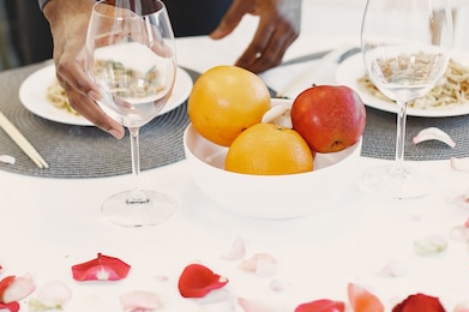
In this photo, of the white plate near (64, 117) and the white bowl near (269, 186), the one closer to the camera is the white bowl.
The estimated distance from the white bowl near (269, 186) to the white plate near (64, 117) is 0.34 m.
